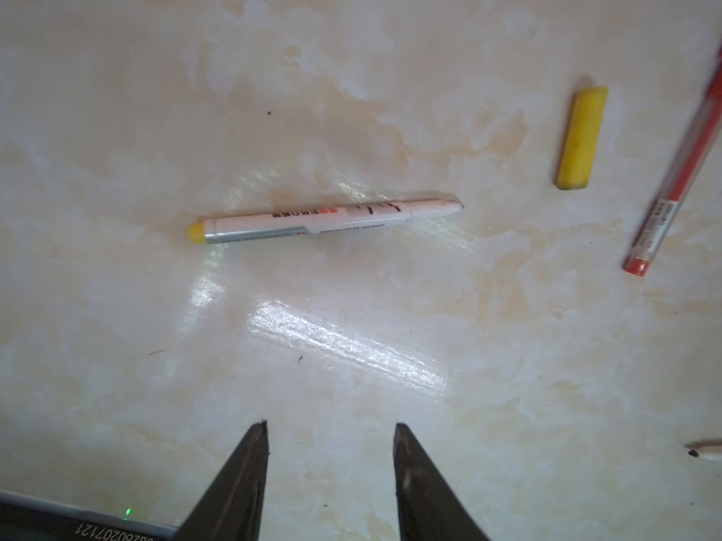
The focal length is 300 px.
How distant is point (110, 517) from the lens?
0.572ft

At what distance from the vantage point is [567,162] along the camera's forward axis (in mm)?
155

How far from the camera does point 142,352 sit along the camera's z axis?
0.495ft

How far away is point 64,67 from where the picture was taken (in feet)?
0.370

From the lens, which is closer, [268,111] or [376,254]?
[268,111]

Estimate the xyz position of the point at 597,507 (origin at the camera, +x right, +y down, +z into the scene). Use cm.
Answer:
(16.6, 15.8, 23.7)

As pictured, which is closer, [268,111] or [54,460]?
[268,111]

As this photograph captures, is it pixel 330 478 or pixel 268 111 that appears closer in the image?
pixel 268 111

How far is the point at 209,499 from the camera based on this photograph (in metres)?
0.063

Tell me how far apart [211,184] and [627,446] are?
301mm

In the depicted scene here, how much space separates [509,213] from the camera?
0.537 feet

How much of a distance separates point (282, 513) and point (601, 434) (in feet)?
0.701

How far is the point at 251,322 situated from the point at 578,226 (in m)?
0.179

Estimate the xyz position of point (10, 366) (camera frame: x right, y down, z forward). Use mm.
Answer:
(-183, 47, 141)

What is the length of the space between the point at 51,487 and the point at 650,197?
0.370m

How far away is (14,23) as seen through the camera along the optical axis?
106 millimetres

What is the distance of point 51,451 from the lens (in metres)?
0.157

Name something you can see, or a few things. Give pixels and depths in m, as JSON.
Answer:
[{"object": "yellow cap", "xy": [582, 137], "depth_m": 0.150}, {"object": "yellow-ended pen", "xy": [325, 220], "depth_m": 0.141}]
